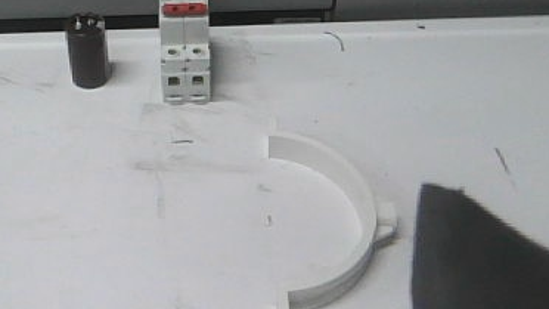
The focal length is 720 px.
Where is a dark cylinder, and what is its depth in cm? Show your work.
Location: (86, 43)
Endpoints: (82, 13), (92, 88)
Span in pixels = sqrt((92 - 82)^2 + (88 - 13)^2) = 76 px
Actual span ≈ 5.7 cm
Distance = focal length * actual span / span in pixels = 720 * 5.7 / 76 = 54.0 cm
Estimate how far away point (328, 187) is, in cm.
46.3
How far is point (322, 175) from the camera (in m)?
0.47
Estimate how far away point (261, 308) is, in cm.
39.7
